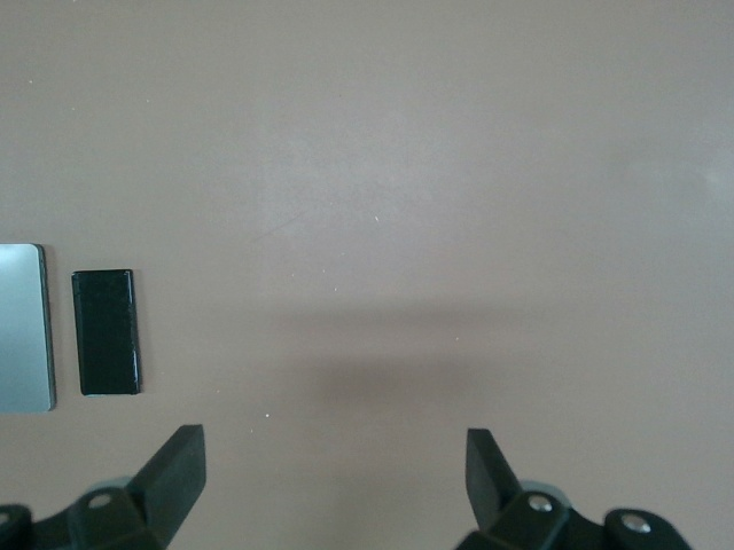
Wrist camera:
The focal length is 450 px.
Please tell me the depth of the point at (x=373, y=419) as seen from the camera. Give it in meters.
About 0.563 meters from the camera.
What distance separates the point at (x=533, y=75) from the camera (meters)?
About 0.527 meters.
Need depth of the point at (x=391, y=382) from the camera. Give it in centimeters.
That's 55.9 centimeters.
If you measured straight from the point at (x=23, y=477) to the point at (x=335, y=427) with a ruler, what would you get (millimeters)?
Looks like 411 millimeters.
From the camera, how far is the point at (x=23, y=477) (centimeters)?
It's roughly 57.1 centimeters from the lens.
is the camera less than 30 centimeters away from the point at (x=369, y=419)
No.
